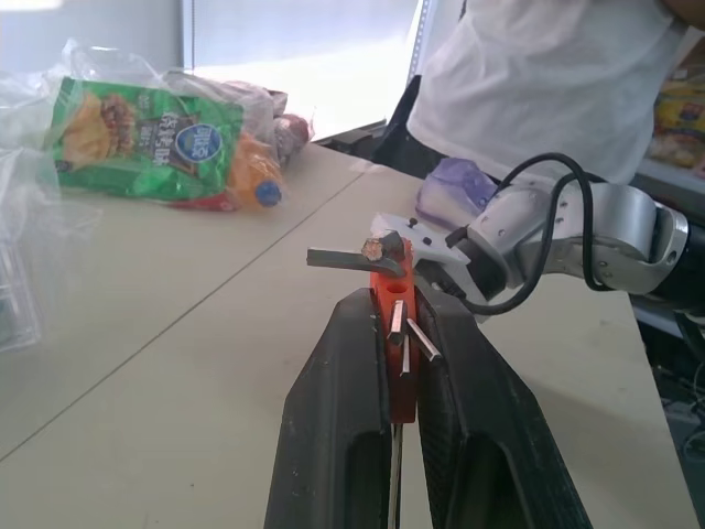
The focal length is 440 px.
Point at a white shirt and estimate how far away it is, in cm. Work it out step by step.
Position in the image: (551, 77)
Endpoints: (422, 80), (657, 92)
Apparent span = √((657 − 422)² + (92 − 80)²) = 235 px
Real span ≈ 38.2 cm
Distance from the camera = focal length × real span ÷ apparent span = 440 × 38.2 ÷ 235 = 71.5 cm
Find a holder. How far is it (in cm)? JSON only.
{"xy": [399, 289], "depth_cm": 9.1}
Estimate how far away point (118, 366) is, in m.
0.291
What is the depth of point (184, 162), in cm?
48.4
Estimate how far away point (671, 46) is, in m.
0.654
